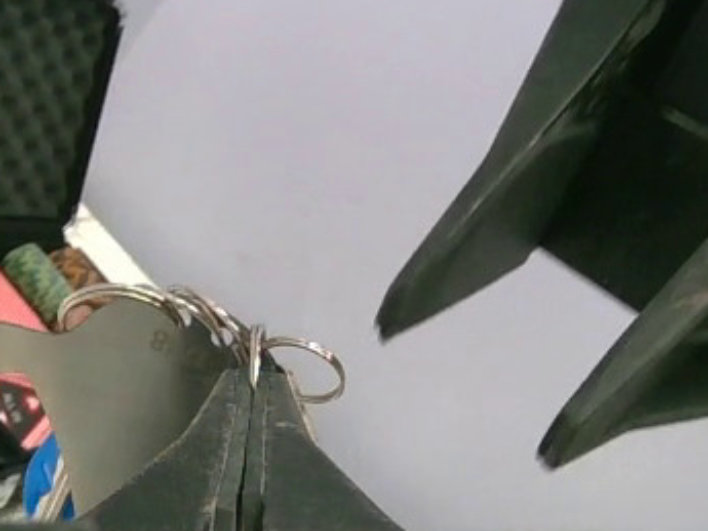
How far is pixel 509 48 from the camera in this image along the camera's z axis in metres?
0.741

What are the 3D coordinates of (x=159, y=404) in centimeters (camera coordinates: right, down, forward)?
(-3.6, 2.6, 14.7)

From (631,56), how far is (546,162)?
0.106 ft

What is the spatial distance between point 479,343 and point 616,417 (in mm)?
599

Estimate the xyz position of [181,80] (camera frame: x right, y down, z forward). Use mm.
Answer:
(-187, -199, 862)

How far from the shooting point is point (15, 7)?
22.92 inches

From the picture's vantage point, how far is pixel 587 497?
2.379ft

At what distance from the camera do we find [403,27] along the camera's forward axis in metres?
0.774

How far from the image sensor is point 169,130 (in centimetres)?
86.9

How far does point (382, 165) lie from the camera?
0.785 meters

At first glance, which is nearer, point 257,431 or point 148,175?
point 257,431

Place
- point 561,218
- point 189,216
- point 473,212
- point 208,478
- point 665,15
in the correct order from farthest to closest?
point 189,216 → point 561,218 → point 665,15 → point 473,212 → point 208,478

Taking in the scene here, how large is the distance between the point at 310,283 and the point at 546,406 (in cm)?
25.6

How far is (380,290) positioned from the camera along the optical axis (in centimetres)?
78.9

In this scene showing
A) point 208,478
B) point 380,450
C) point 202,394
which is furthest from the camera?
point 380,450

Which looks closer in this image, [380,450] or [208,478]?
[208,478]

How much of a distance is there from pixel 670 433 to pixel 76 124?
0.575m

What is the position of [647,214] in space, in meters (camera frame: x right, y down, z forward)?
(0.075, -0.013, 0.213)

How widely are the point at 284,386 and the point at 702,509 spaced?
26.04 inches

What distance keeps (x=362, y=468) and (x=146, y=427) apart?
0.675 m

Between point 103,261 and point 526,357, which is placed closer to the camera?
point 526,357

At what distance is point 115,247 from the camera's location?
839mm

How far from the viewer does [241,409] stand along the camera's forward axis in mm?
123
